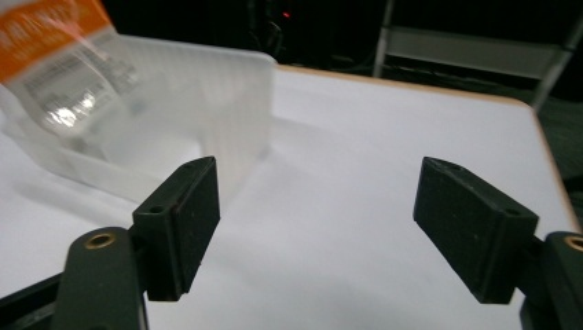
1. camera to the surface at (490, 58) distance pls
1.36 m
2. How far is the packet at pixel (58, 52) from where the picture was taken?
0.25 m
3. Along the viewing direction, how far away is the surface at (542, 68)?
1.29 m
